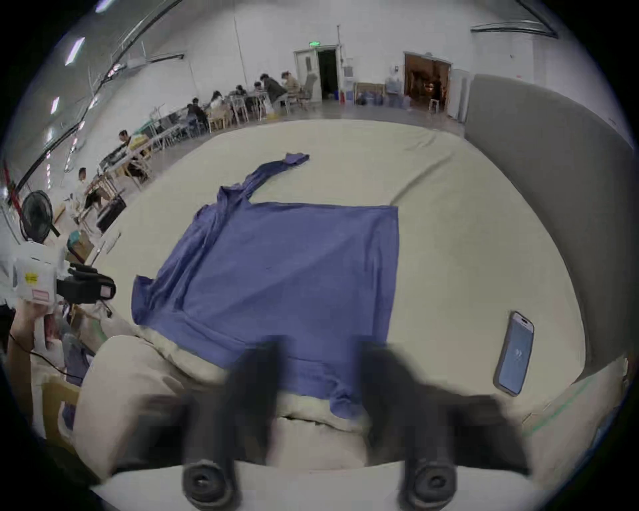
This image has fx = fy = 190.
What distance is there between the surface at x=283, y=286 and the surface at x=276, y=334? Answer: That's roughly 0.084 m.
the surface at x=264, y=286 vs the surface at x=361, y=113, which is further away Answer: I think the surface at x=361, y=113.
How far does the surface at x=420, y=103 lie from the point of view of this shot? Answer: The depth is 4.687 m.
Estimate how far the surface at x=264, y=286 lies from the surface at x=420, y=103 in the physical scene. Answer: My estimate is 7.953 m.
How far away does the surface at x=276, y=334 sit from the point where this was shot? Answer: 0.266 m, roughly.
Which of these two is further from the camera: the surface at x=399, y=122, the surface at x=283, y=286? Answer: That's the surface at x=399, y=122.
